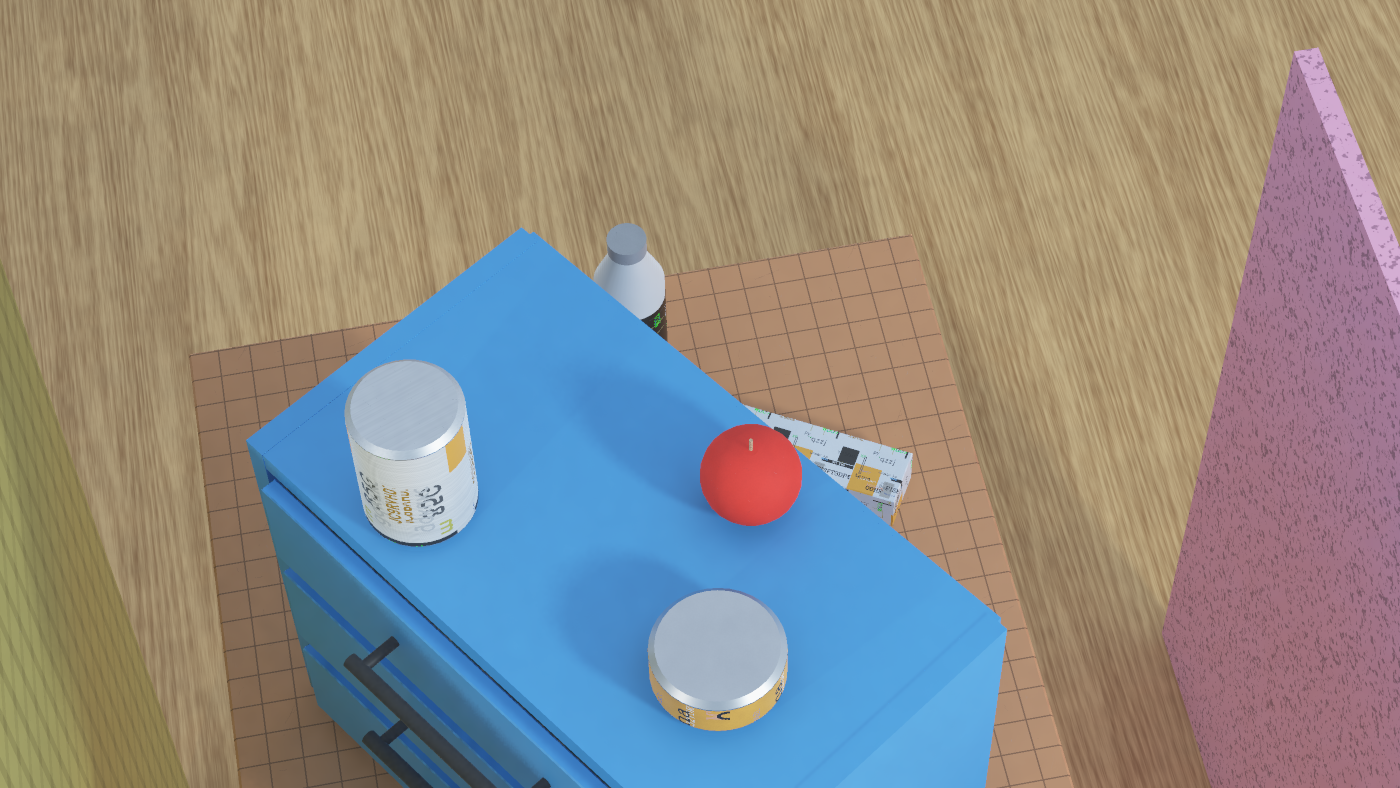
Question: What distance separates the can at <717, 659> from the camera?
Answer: about 5.9 feet

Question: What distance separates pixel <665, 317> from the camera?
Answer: about 7.5 feet

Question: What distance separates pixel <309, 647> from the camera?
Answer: about 6.9 feet

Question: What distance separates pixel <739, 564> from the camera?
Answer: about 6.1 feet

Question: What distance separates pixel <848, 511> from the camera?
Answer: about 6.2 feet

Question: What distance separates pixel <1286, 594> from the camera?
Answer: about 8.6 feet

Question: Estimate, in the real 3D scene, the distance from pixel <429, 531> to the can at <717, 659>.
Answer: about 0.7 feet

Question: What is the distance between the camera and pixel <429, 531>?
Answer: about 6.1 feet

